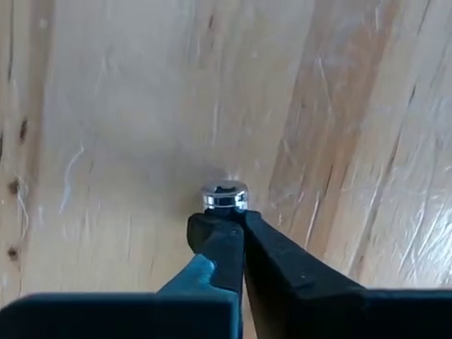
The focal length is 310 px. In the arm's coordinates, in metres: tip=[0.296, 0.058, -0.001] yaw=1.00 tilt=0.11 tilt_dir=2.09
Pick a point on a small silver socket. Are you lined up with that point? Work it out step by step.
Small silver socket: pixel (223, 195)
Spot straight below the gripper: (240, 215)
Offset right in the image ≈ -0.008 m
Offset up in the image ≈ 0.012 m
Image right, in the arm's axes = (cos(yaw), sin(yaw)) = (cos(1.00), sin(1.00)) = (0.540, 0.841)
Image up, in the arm's axes = (-sin(yaw), cos(yaw)) = (-0.841, 0.540)
Move = offset right * image right + offset up * image up = -0.008 * (0.540, 0.841) + 0.012 * (-0.841, 0.540) = (-0.014, 0.000) m
Target = tip + move = (0.296, 0.058) + (-0.014, 0.000) = (0.282, 0.058) m
Length of the move = sqrt((-0.014)^2 + 0.000^2) = 0.014 m
Lined up (within 0.02 m)? 0.014 < 0.02, so yes
